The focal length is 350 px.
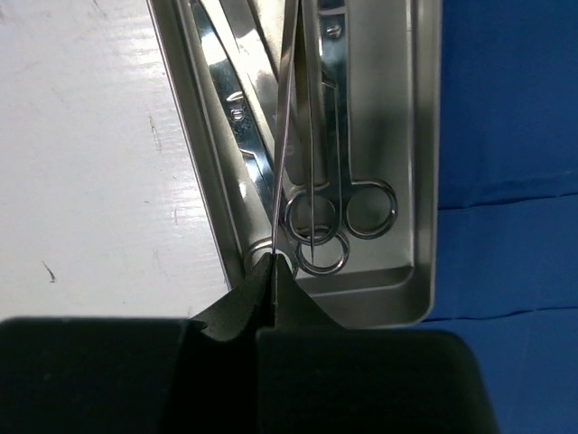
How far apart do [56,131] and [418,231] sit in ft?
0.567

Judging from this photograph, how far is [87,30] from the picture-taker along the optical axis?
14.0 centimetres

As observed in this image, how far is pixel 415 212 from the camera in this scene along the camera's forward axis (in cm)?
16.3

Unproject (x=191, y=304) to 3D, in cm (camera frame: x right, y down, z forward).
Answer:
(-5.4, 4.8, 19.8)

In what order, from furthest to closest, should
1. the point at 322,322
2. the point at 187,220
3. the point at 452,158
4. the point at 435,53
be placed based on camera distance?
the point at 187,220, the point at 452,158, the point at 435,53, the point at 322,322

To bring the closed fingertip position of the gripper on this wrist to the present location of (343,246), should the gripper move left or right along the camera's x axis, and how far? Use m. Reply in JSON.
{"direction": "right", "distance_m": 0.033}

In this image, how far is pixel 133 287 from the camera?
195 mm

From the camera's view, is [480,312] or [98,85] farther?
[480,312]

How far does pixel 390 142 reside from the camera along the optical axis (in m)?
0.151

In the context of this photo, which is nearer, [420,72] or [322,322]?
[322,322]

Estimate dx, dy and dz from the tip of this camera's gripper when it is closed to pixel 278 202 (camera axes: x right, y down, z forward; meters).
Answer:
(0.002, -0.025, 0.008)

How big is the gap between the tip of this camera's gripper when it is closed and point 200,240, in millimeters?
49

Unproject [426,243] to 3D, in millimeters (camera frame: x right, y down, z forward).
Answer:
(64, 11, 163)

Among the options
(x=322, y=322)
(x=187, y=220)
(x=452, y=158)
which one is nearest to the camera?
(x=322, y=322)

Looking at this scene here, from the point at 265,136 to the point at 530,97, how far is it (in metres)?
0.110

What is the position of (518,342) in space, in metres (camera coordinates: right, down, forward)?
(0.130, 0.069, 0.196)

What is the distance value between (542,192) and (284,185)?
11.7 centimetres

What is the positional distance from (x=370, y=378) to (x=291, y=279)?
8.1 centimetres

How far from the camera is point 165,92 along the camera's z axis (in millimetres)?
149

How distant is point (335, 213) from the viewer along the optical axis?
0.166 metres

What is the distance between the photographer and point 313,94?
14.1cm

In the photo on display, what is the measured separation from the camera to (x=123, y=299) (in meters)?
0.199

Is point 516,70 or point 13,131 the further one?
point 13,131

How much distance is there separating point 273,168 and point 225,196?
0.089 ft

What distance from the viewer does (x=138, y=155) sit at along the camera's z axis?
16.2 centimetres

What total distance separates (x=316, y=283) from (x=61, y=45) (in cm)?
15.5

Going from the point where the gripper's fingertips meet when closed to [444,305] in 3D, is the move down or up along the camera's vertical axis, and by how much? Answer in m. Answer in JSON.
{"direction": "down", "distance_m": 0.028}
